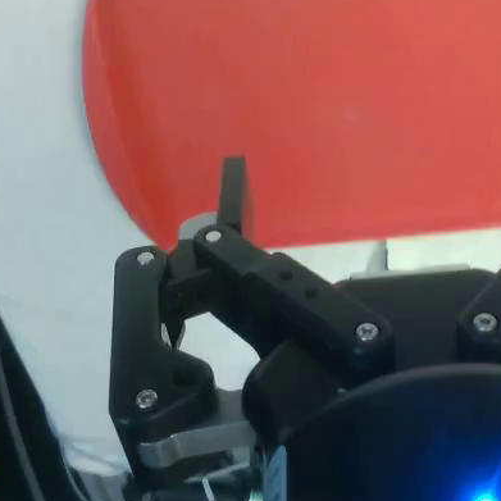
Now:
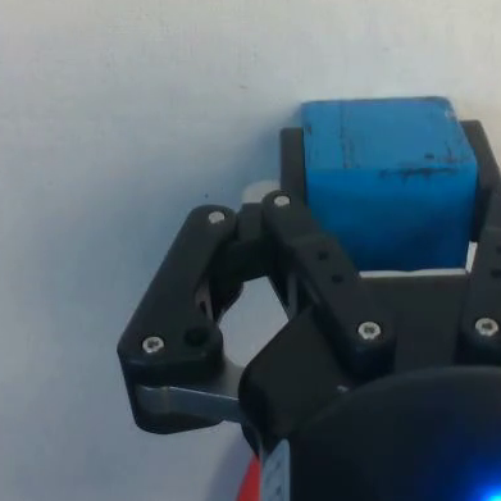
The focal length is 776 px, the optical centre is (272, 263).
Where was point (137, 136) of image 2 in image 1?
out of view
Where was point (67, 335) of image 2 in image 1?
out of view
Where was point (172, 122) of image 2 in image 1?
out of view
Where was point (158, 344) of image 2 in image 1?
moved
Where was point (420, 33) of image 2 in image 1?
out of view
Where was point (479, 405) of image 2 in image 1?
on the gripper
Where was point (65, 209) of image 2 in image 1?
out of view
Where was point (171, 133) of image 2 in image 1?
out of view
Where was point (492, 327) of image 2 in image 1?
moved
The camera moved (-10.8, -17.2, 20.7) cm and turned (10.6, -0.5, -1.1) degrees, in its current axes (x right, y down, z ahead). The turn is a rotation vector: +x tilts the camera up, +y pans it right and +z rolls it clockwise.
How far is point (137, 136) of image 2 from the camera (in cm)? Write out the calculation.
In image 1: out of view, so can't triangulate
Estimated depth ~ 27.2 cm
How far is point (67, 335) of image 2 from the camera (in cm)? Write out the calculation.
In image 1: out of view, so can't triangulate
Estimated depth ~ 32.2 cm
